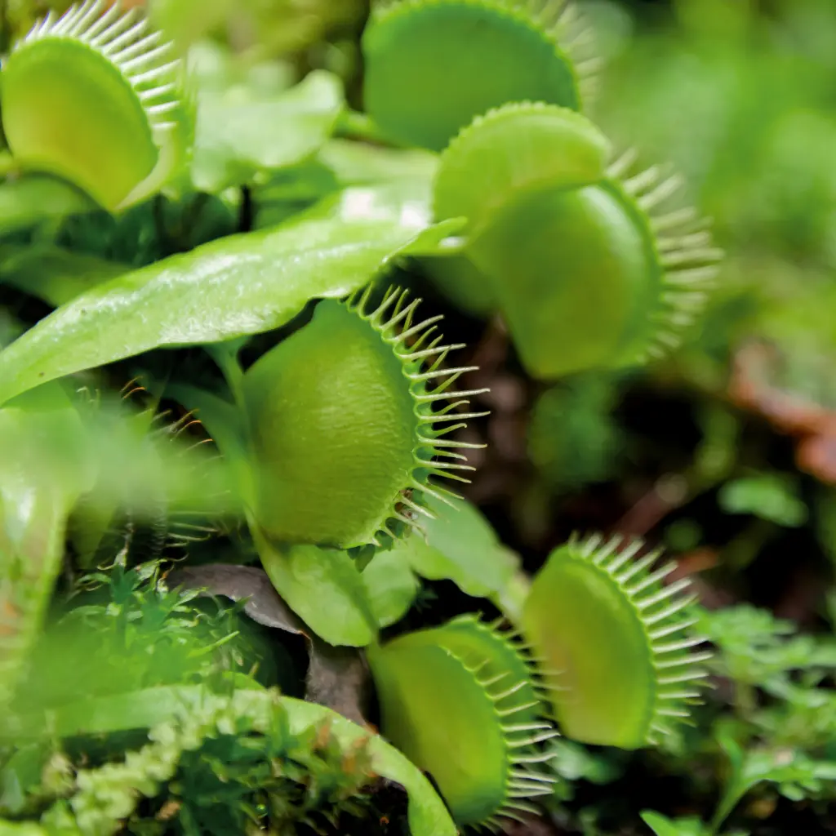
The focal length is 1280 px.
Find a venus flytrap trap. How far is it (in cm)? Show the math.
Pixel: (571, 240)
Endpoints: (459, 135), (677, 343)
Span in the image = √((677 - 459)² + (343 - 135)²) = 301 px
Physical span ≈ 3.0 cm
Depth = focal length × physical span / span in the image = 1280 × 3.0 / 301 = 12.8 cm
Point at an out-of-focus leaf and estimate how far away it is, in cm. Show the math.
Pixel: (273, 612)
Endpoints: (184, 566), (363, 718)
Span in the image = √((363 - 184)² + (718 - 566)²) = 235 px
Physical span ≈ 2.0 cm
Depth = focal length × physical span / span in the image = 1280 × 2.0 / 235 = 10.9 cm
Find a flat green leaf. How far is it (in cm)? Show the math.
Pixel: (261, 129)
Endpoints: (194, 159), (341, 94)
Span in the image = √((341 - 194)² + (159 - 94)²) = 161 px
Physical span ≈ 1.6 cm
Depth = focal length × physical span / span in the image = 1280 × 1.6 / 161 = 12.7 cm
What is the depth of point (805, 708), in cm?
12.0
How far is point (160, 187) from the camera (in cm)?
11.5
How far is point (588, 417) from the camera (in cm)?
16.0
